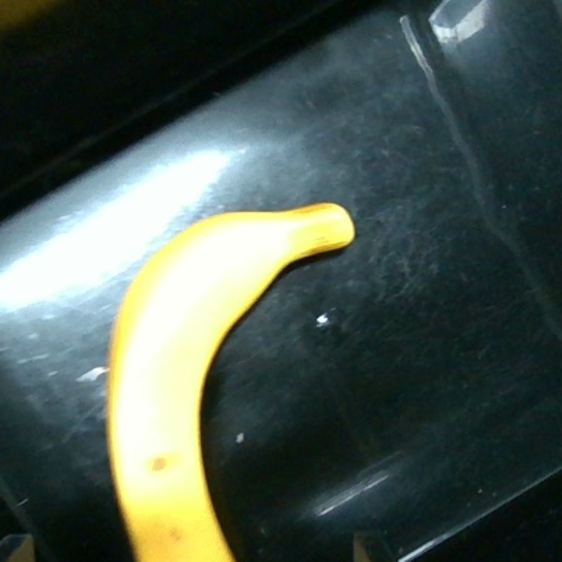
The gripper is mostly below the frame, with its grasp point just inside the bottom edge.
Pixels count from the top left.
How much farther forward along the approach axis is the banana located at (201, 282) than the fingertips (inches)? 1.1 in or so.
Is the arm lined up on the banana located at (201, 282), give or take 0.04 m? no
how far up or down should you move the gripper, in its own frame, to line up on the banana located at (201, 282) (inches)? You'd move 3.2 in up.
